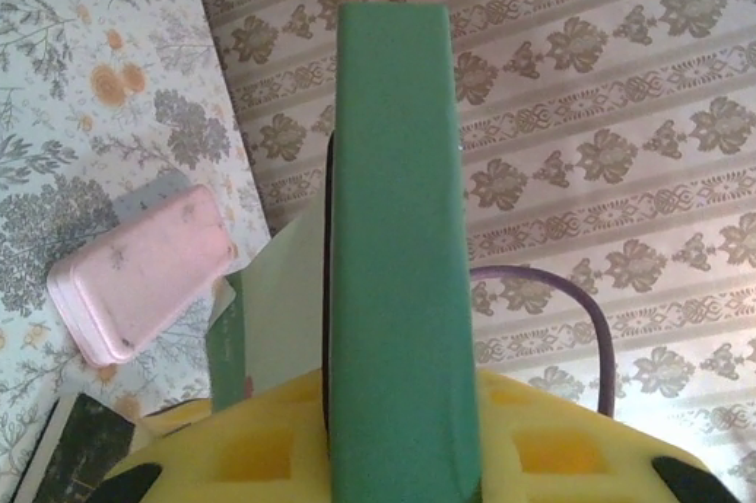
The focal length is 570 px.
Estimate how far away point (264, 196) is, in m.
0.81
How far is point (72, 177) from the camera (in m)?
0.46
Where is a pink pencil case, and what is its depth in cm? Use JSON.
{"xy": [129, 283], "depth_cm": 44.2}
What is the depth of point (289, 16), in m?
0.77
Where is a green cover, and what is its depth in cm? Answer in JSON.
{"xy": [405, 395], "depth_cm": 6.7}
